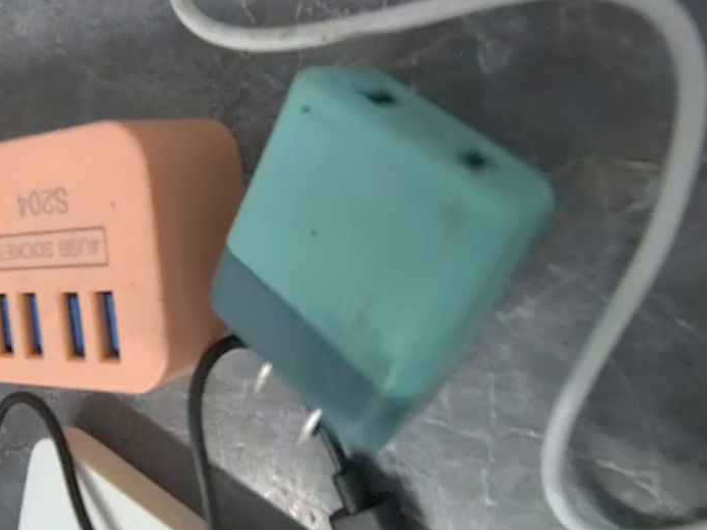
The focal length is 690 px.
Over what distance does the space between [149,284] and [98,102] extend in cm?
6.1

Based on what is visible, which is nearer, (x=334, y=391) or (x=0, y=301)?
(x=334, y=391)

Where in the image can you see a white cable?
(688, 132)

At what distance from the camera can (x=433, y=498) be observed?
0.460 ft

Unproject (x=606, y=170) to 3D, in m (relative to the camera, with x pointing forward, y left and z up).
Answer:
(0.118, -0.040, 0.015)

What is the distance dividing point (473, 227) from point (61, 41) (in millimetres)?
120

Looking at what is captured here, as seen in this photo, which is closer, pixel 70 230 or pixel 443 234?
pixel 443 234

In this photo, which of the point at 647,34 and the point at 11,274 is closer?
the point at 647,34

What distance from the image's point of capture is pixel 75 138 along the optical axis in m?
0.124

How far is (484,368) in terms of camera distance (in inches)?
5.19

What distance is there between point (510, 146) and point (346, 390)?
0.049 m

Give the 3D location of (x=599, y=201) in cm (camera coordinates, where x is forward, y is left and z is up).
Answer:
(11.9, -3.9, 1.0)

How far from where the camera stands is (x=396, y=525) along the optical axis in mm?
141

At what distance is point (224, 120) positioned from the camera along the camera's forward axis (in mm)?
146

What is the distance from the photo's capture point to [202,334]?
0.424 ft

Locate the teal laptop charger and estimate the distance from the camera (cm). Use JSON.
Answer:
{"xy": [378, 254], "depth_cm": 10.2}

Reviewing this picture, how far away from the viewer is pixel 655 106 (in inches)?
4.49

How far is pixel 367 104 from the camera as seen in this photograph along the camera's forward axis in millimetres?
103

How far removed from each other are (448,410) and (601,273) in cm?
3.7
